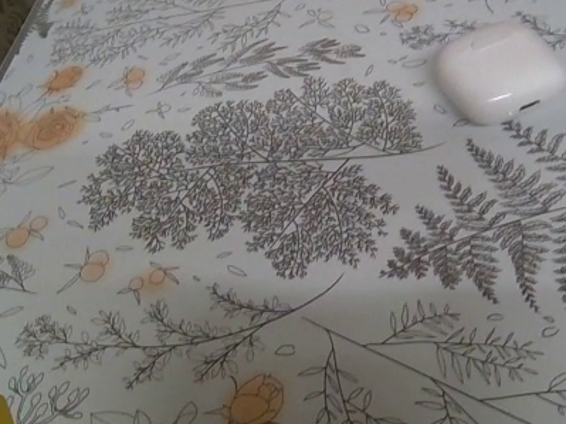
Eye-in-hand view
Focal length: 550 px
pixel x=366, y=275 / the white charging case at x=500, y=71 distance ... 0.099 m
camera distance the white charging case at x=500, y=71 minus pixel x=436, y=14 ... -0.057 m
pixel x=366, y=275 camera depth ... 0.203 m
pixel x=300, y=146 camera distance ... 0.246 m
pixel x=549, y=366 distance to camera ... 0.172 m
